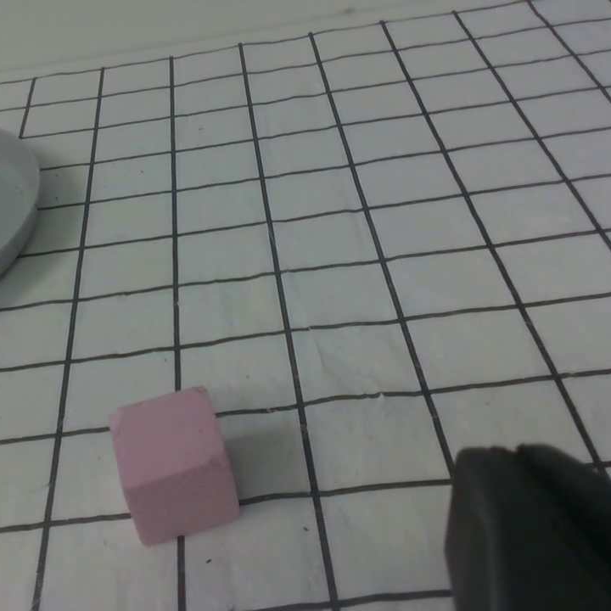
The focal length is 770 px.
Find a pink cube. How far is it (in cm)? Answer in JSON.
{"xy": [175, 473], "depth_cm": 24.0}
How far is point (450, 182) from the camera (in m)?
0.39
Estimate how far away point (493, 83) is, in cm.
45.1
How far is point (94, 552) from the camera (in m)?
0.27
